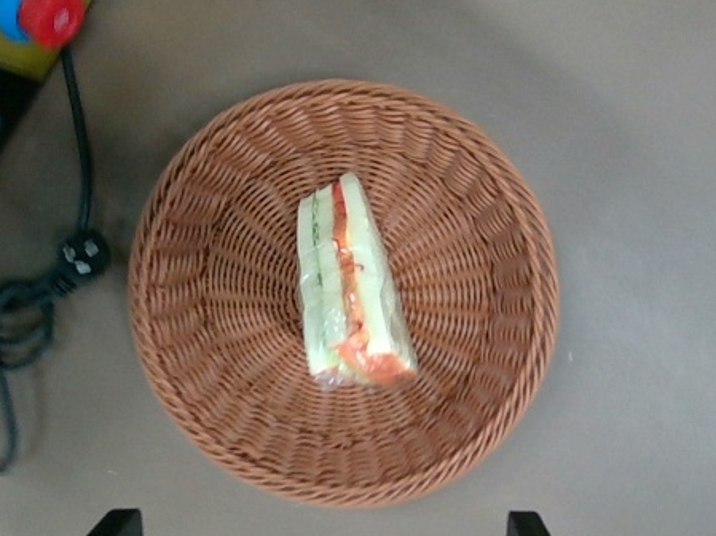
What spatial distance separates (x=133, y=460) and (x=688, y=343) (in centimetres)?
44.7

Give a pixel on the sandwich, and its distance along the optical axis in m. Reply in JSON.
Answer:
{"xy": [351, 284], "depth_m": 0.368}

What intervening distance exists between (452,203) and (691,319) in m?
0.198

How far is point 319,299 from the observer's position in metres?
0.368

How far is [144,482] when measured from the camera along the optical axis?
0.505m

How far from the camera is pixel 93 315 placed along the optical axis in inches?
19.42

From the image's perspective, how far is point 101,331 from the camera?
494mm

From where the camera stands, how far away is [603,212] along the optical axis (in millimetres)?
446

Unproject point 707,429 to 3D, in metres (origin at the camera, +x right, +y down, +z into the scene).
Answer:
(0.267, 0.123, 0.453)

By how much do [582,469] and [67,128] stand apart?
0.473m

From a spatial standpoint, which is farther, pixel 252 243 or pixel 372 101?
pixel 252 243

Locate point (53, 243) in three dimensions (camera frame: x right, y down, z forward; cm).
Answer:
(-23.7, -1.8, 49.0)

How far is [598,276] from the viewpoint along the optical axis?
1.478 ft

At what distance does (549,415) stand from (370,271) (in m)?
0.201

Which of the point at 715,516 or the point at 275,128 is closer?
the point at 275,128

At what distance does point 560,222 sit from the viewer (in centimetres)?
44.9

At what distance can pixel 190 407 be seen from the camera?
0.442m

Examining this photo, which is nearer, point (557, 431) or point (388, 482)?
point (388, 482)
